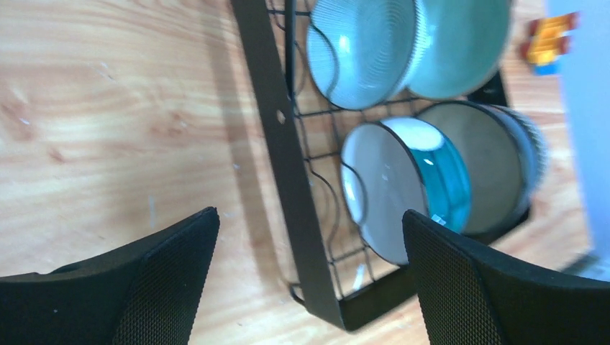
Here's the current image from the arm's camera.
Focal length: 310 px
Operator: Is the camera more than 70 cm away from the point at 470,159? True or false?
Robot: false
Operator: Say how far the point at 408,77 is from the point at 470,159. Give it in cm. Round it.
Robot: 9 cm
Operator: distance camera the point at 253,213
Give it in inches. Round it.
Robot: 10 in, roughly.
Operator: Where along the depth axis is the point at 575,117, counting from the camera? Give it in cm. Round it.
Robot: Maybe 61 cm.
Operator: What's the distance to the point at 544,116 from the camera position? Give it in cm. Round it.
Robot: It's 54 cm away.
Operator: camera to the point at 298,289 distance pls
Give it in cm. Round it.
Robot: Estimated at 27 cm.
